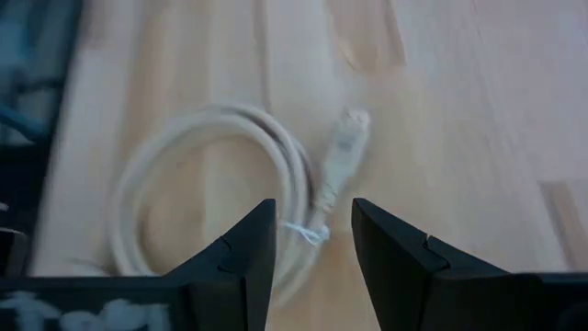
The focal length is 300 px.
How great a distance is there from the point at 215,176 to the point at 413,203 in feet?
0.390

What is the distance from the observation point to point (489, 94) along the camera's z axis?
0.515 ft

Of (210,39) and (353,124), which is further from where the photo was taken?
(210,39)

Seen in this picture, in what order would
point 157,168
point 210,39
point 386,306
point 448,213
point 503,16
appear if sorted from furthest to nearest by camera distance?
point 210,39, point 157,168, point 503,16, point 448,213, point 386,306

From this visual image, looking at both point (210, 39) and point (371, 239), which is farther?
point (210, 39)

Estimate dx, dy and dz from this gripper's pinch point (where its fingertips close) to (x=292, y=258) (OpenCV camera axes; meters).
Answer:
(-0.010, 0.030, 0.042)

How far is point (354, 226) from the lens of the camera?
4.20 inches

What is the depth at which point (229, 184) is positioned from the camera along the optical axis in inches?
7.36

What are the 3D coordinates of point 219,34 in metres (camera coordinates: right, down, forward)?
(-0.057, -0.099, 0.229)

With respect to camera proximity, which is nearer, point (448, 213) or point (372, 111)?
point (448, 213)

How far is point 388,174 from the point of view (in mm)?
160

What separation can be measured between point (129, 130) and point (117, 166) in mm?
29

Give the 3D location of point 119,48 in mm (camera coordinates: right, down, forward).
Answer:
(-152, -101, 261)

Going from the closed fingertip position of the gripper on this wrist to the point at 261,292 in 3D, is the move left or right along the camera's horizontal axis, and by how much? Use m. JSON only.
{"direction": "left", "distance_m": 0.018}

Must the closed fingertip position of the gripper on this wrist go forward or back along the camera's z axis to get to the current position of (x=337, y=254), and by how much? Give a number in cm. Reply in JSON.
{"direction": "forward", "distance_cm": 4.7}

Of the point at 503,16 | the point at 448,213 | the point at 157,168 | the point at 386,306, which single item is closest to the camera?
the point at 386,306

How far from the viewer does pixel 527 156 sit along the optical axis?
143mm

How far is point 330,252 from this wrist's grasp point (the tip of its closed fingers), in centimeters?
5.7

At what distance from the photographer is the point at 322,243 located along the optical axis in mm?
157

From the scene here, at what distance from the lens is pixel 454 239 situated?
0.142m

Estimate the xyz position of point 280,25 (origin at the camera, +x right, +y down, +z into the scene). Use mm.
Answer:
(-8, -99, 214)

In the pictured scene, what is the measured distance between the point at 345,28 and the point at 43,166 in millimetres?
257

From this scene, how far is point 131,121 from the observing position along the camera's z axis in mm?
229

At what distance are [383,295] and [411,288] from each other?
0.017 metres

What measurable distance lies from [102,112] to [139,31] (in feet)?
0.259

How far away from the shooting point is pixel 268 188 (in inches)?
7.00

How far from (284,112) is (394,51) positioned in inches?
3.04
